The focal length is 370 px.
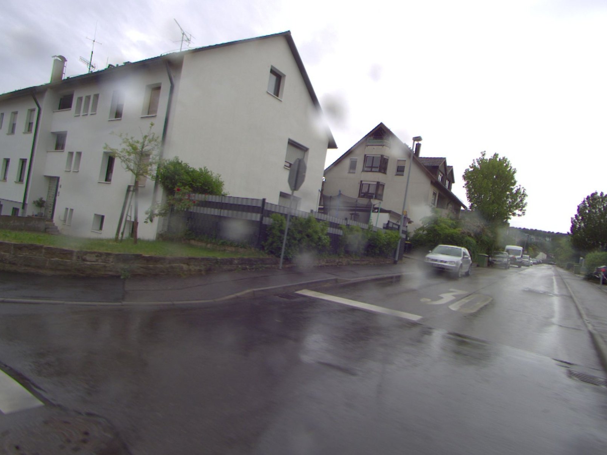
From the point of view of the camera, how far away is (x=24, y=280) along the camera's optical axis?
699cm

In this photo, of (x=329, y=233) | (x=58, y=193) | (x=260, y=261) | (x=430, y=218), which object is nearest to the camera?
(x=260, y=261)

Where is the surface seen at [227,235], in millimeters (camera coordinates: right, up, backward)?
(-2310, -233, -11531)

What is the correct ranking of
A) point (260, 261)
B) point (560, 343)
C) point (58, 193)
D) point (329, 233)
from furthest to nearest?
point (58, 193) → point (329, 233) → point (260, 261) → point (560, 343)

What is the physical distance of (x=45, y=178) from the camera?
20759 millimetres

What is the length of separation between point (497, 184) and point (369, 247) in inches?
1121

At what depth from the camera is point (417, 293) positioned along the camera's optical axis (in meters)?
10.6

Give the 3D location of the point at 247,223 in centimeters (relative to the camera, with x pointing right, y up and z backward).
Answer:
(-161, 10, -1104)

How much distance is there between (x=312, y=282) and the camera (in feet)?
31.4

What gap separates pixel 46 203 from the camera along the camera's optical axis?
68.0ft

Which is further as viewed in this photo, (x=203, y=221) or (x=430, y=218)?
(x=430, y=218)

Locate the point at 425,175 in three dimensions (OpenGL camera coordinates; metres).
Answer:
(12.23, 4.98, -36.91)

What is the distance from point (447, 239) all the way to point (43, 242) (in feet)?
101

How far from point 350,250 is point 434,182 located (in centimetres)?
2405

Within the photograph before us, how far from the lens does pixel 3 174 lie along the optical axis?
23277 millimetres

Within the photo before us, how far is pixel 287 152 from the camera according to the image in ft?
64.4

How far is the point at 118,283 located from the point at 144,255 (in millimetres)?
849

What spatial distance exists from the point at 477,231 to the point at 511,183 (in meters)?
7.79

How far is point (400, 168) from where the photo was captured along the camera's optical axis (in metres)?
43.2

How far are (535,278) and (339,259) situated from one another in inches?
712

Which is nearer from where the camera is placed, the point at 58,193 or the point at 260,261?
the point at 260,261

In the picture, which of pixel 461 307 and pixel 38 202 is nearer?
pixel 461 307

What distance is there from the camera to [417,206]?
37052 millimetres
